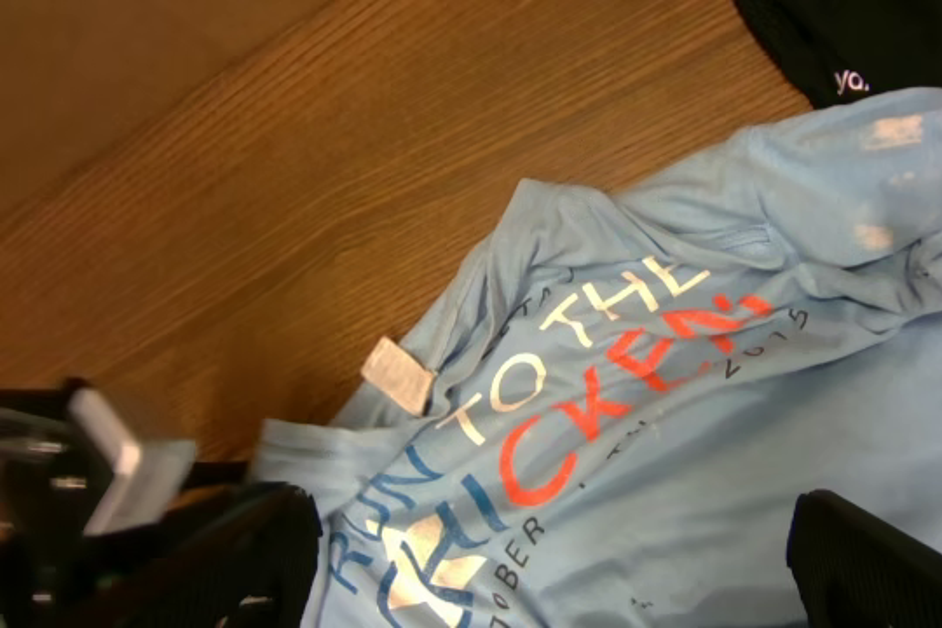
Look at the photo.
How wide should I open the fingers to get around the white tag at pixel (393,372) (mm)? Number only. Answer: 26
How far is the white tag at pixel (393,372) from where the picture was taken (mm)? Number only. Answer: 335
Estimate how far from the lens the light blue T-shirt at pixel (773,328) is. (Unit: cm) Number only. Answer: 29.1
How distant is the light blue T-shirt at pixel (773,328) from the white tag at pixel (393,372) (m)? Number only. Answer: 0.215
